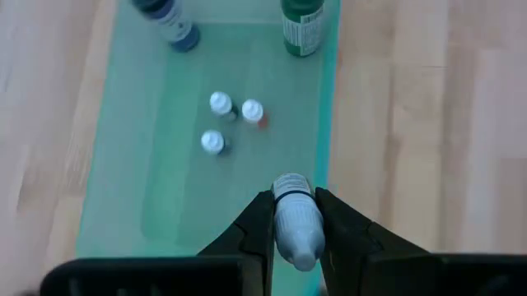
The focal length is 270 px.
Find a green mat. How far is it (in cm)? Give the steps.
Position in the image: (124, 189)
Edge pixels: (98, 121), (329, 136)
Span in pixels = √((329 - 98)² + (136 - 121)²) = 231 px
Actual span ≈ 24.9 cm
Distance = focal length × actual span / span in pixels = 270 × 24.9 / 231 = 29.1 cm
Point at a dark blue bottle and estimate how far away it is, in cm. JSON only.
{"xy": [174, 25], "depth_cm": 23.7}
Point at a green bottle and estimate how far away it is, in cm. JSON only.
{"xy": [302, 24], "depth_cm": 21.6}
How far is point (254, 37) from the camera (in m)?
0.281
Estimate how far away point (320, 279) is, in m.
0.242
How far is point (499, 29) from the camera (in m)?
0.251
